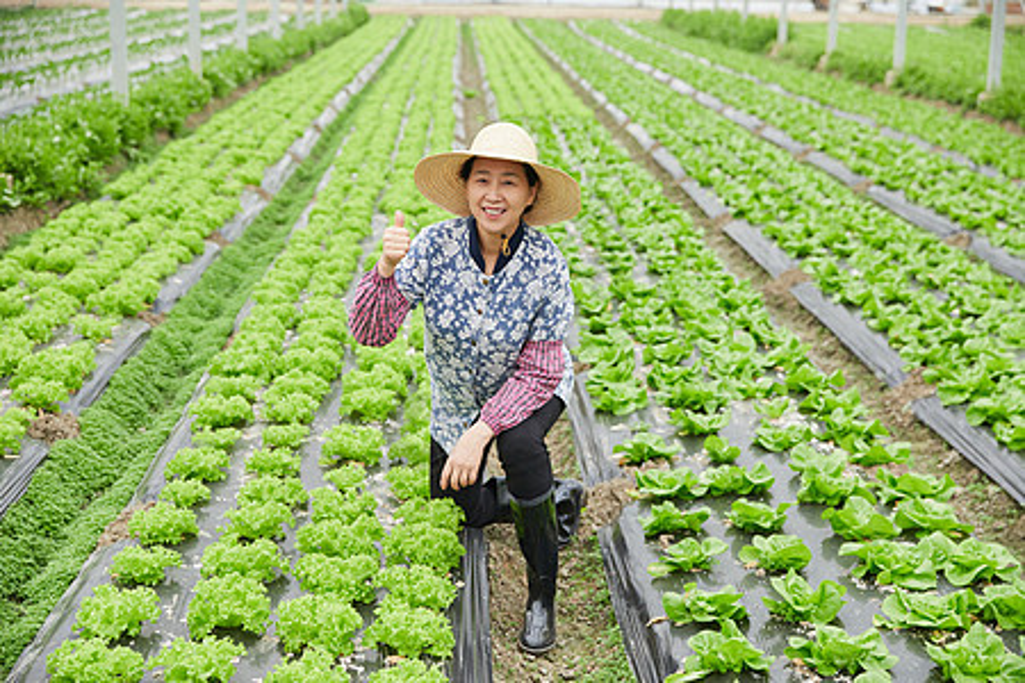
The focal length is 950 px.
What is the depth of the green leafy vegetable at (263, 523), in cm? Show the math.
Opposite edges: (226, 519), (293, 518)
Real size ≈ 32.2 cm
Apparent size = sqrt((293 - 226)^2 + (519 - 518)^2) = 67 px
Distance = focal length * real size / apparent size = 950 * 32.2 / 67 = 456.6 cm
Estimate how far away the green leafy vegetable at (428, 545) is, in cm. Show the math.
Opposite edges: (383, 539), (463, 553)
Real size ≈ 38.0 cm
Apparent size = sqrt((463 - 383)^2 + (553 - 539)^2) = 81 px
Distance = focal length * real size / apparent size = 950 * 38.0 / 81 = 445.7 cm
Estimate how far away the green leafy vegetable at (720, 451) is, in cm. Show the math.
Opposite edges: (704, 450), (740, 450)
Real size ≈ 20.8 cm
Apparent size = 740 - 704 = 36 px
Distance = focal length * real size / apparent size = 950 * 20.8 / 36 = 548.9 cm
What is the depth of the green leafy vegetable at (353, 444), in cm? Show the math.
Opposite edges: (321, 445), (383, 444)
Real size ≈ 35.3 cm
Apparent size = sqrt((383 - 321)^2 + (445 - 444)^2) = 62 px
Distance = focal length * real size / apparent size = 950 * 35.3 / 62 = 540.9 cm
